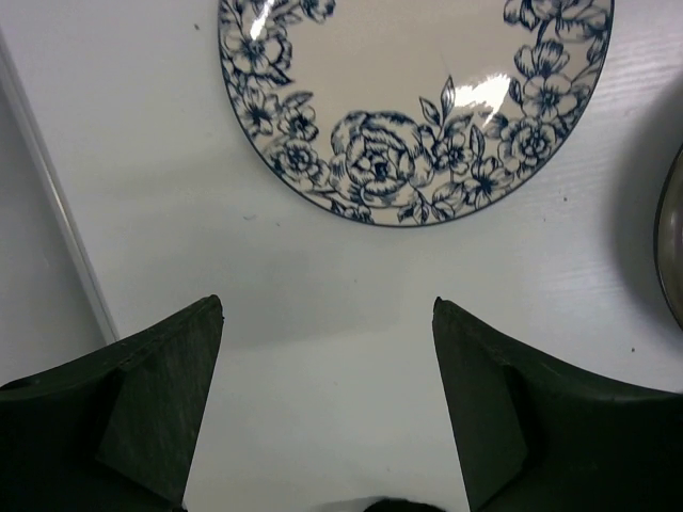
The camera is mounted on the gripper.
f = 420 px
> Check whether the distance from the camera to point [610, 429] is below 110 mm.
yes
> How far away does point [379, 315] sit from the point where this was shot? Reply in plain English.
Approximately 304 mm.
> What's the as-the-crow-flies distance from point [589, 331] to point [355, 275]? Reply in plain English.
I'd say 166 mm.
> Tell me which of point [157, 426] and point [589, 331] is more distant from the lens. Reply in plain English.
Point [589, 331], by depth.
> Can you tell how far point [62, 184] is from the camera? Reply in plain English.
I'd say 308 mm.
